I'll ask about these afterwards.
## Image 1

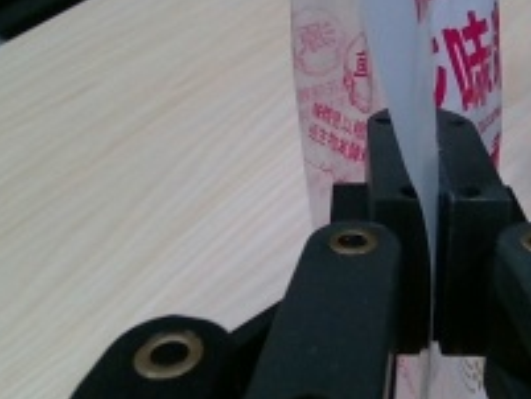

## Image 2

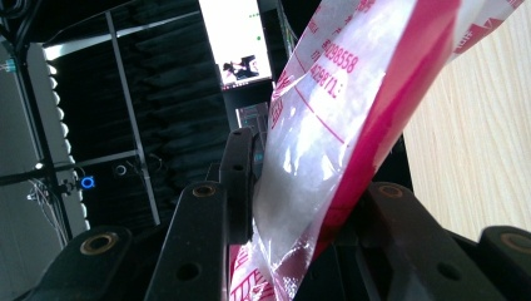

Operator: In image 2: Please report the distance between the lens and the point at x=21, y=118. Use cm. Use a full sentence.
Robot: Along the camera's viewing axis, the point at x=21, y=118 is 272.3 cm out.
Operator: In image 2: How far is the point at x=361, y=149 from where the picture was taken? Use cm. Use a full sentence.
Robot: Seen from the camera, the point at x=361, y=149 lies at a depth of 6.5 cm.
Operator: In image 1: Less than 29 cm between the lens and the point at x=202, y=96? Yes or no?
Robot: no
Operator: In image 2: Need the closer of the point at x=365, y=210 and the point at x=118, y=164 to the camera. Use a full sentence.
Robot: In the depth comparison of the point at x=365, y=210 and the point at x=118, y=164, the closer one is the point at x=365, y=210.
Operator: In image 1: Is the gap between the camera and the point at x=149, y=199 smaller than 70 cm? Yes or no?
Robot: yes
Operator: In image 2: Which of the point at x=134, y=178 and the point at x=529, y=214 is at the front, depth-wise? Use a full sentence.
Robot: Comparing the point at x=134, y=178 and the point at x=529, y=214, the smaller distance from the camera belongs to the point at x=529, y=214.
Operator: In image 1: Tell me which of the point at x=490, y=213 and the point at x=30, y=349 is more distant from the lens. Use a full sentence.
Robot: Measured from the camera, the farther of the point at x=490, y=213 and the point at x=30, y=349 is the point at x=30, y=349.
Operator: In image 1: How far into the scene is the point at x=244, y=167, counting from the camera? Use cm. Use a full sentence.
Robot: In camera coordinates, the point at x=244, y=167 has a depth of 35.2 cm.
